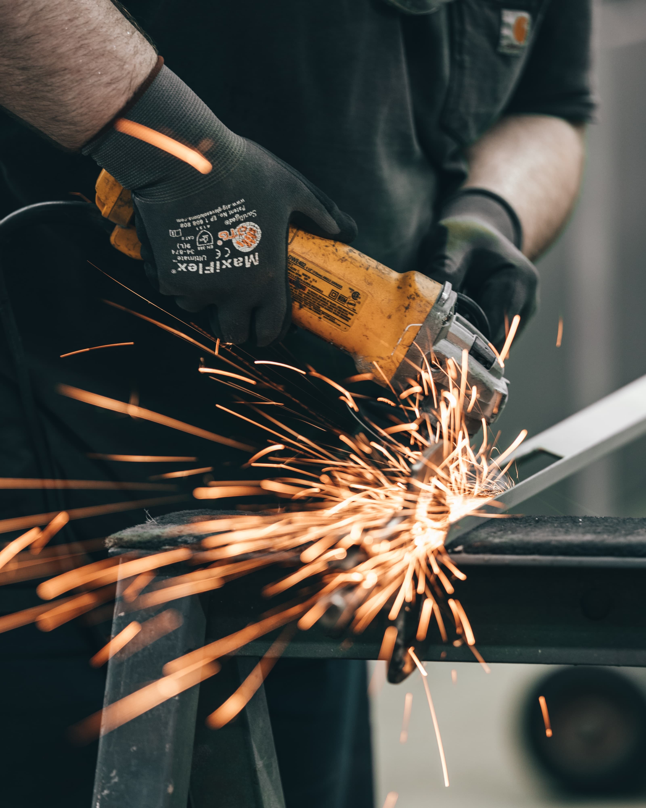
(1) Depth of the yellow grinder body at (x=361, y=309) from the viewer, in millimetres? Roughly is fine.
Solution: 560 mm
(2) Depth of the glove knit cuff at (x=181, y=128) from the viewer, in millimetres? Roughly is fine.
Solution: 518 mm
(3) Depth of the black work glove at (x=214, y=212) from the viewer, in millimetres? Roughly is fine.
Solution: 536 mm
